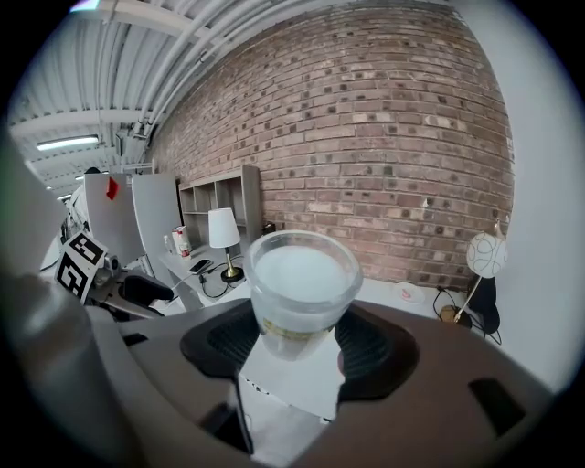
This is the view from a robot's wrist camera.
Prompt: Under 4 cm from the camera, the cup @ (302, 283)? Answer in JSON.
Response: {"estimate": false}

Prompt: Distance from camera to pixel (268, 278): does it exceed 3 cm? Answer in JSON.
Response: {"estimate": true}

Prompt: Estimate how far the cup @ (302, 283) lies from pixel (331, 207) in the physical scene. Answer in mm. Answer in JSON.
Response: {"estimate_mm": 620}

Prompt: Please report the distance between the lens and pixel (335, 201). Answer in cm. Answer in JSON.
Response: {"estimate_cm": 62.8}

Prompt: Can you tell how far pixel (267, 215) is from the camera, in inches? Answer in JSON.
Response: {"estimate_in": 32.8}

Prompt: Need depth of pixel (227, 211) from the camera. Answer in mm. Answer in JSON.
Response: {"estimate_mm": 615}

